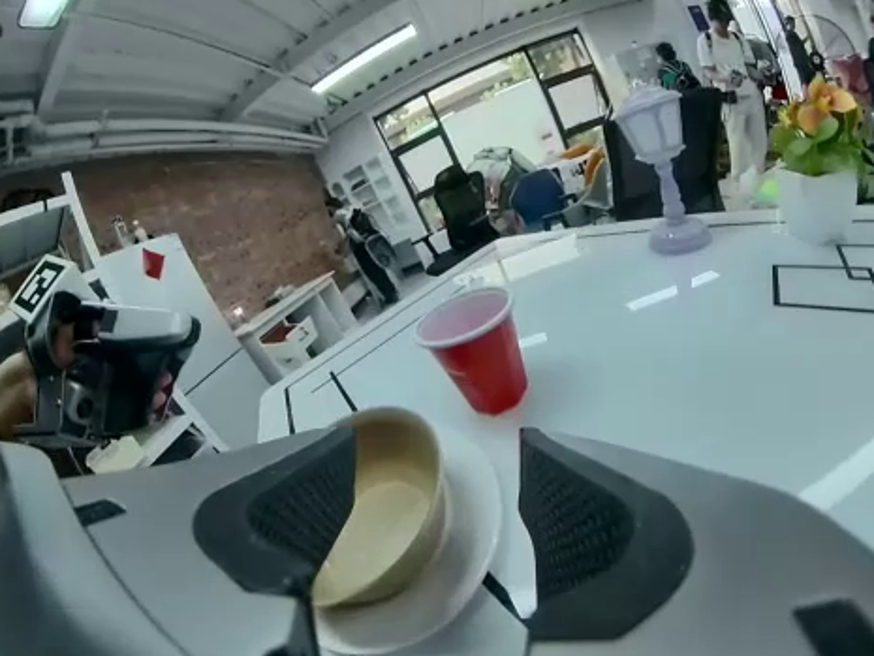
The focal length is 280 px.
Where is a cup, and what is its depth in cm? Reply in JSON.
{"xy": [470, 335], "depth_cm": 15.7}
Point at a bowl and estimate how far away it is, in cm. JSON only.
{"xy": [386, 542], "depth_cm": 12.7}
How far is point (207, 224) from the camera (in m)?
2.20
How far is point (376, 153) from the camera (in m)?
3.99
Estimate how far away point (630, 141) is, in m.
0.25
